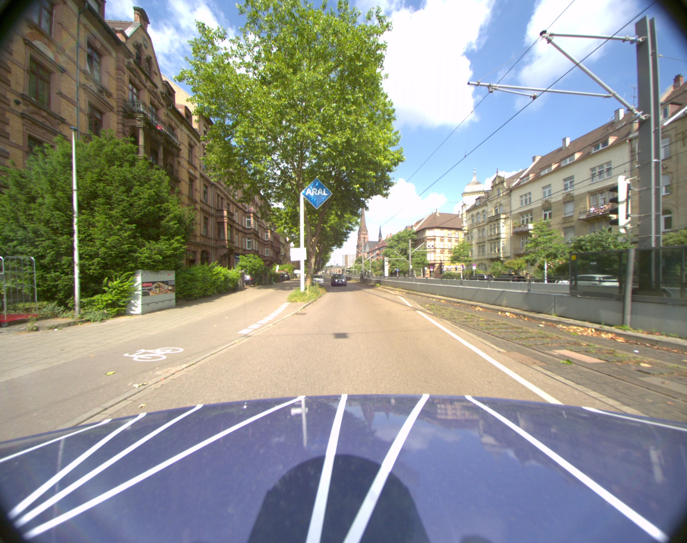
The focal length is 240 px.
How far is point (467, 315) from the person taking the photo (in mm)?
9434

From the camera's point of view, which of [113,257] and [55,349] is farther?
[113,257]

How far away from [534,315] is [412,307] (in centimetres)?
470

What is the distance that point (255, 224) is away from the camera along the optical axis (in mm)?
43862

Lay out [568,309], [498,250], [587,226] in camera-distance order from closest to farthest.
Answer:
[568,309]
[587,226]
[498,250]

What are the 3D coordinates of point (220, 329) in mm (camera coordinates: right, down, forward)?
(-3836, 1703, 7445)

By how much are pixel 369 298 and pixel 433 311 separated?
21.1 feet

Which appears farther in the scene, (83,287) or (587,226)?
(587,226)

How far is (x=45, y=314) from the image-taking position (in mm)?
7058

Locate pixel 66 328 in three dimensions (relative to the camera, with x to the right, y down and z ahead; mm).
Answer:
(-7629, 1473, 6618)

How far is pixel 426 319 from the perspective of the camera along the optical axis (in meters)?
8.65

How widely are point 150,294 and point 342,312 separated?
733cm

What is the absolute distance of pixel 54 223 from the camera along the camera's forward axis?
265 inches

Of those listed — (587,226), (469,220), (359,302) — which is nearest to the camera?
(359,302)

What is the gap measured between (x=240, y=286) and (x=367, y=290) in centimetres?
1147

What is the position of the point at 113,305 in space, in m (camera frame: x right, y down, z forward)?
(-7.49, 1.02, 7.82)

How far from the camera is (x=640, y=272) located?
214 inches

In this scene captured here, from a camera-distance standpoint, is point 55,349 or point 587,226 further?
point 587,226

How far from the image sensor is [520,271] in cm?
4096

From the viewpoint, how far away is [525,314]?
8.29 meters

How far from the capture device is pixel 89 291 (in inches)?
300

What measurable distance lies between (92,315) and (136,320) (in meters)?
1.09

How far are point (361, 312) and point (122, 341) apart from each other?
7.79 metres
